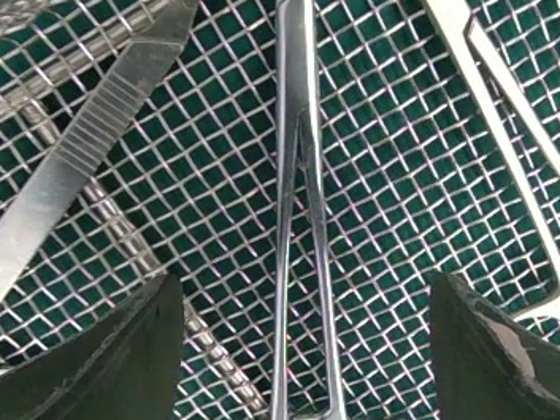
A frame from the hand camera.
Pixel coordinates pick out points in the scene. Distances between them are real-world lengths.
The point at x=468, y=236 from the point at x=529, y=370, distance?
7.6 cm
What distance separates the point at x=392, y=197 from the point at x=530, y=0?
5.2 cm
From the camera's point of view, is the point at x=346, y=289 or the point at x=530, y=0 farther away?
The point at x=346, y=289
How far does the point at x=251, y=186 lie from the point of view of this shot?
15.7 cm
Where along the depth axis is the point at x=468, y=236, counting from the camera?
16.3 cm
